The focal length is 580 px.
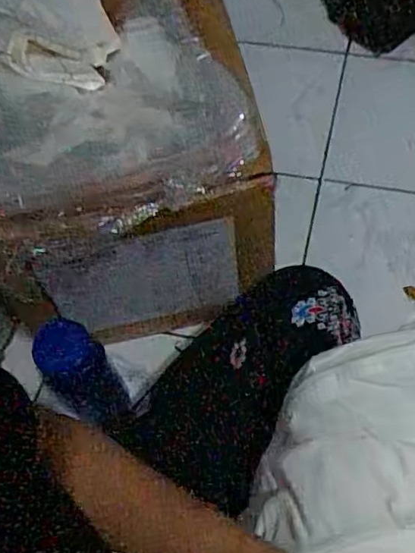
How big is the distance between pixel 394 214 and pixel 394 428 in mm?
511

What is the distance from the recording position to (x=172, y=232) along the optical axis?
23.17 inches

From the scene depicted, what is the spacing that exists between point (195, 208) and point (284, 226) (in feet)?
1.301

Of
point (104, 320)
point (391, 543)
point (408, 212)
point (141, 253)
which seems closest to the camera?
point (391, 543)

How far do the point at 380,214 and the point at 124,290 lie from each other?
0.411 metres

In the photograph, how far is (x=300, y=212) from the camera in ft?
3.028

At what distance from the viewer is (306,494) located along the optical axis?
1.304 feet

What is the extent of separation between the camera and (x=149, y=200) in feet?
1.785

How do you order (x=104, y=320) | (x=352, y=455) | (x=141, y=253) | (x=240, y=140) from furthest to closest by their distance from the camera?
(x=104, y=320), (x=141, y=253), (x=240, y=140), (x=352, y=455)

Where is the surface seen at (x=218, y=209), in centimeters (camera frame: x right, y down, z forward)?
(1.1, -6.6, 57.3)

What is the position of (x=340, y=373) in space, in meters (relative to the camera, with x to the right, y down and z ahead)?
(0.098, 0.072, 0.427)

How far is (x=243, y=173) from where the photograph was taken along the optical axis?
56.5cm

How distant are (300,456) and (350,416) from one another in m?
0.046

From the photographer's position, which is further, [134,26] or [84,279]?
[134,26]

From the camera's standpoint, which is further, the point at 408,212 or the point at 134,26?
the point at 408,212

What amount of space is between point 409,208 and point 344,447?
1.754 ft

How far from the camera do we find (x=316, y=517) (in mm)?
385

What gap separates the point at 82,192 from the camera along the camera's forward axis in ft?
1.812

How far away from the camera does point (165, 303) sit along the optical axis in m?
0.701

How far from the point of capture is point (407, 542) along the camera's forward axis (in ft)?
1.174

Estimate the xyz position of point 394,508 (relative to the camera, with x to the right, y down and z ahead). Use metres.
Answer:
(0.119, 0.147, 0.367)

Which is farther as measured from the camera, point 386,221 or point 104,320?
point 386,221

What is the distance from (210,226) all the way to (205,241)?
2.7cm
